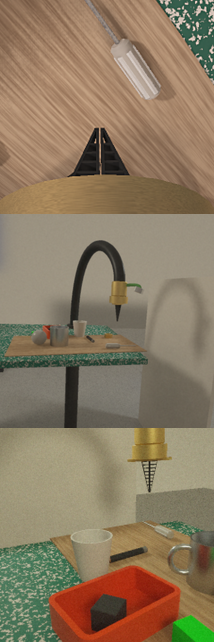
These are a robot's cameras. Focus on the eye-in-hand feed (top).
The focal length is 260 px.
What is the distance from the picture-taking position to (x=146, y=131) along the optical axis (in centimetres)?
30.6

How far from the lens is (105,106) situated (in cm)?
28.7

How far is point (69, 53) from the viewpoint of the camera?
0.842 ft

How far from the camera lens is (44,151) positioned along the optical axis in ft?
1.016

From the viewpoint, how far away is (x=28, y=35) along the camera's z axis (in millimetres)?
245

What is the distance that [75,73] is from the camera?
10.50 inches

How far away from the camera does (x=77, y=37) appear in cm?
25.0
